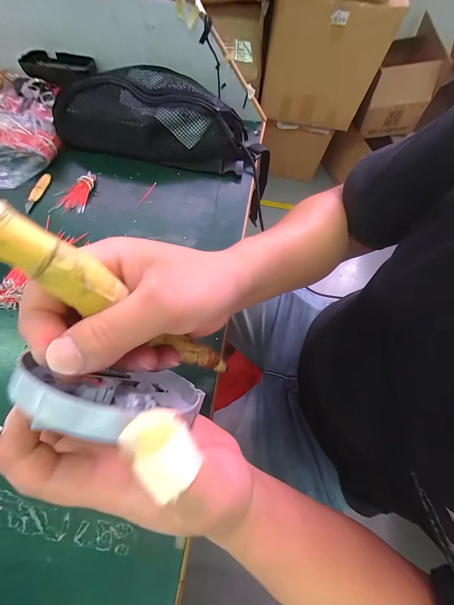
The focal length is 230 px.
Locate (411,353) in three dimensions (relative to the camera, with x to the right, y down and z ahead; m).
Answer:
(0.321, 0.088, 0.406)

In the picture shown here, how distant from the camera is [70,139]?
1.187ft

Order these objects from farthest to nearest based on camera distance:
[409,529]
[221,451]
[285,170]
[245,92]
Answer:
[285,170]
[245,92]
[409,529]
[221,451]

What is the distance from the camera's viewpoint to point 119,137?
352 mm

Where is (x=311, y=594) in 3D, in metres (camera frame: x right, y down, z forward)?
(0.056, 0.193, 0.154)

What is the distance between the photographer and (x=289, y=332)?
448 millimetres

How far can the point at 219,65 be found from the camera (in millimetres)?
368

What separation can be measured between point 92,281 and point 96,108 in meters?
0.370

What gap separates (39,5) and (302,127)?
1118 mm

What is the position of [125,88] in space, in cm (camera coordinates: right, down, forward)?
(-14.1, -29.7, 32.3)

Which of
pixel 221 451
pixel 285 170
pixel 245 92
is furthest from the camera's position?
pixel 285 170

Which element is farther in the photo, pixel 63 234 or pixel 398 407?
pixel 398 407

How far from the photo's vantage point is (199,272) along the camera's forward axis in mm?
141

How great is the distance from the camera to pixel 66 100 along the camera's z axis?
33.8 cm

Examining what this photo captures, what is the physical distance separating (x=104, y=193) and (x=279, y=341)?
0.391m

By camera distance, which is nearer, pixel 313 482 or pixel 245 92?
pixel 313 482

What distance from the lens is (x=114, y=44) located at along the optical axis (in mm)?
356

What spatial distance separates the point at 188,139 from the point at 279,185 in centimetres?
125.5

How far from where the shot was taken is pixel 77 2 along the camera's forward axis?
1.040 feet

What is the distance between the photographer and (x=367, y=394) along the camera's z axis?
42.3 cm

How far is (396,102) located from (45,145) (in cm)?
143.4

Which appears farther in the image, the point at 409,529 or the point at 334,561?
the point at 409,529

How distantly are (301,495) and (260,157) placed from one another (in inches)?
17.93
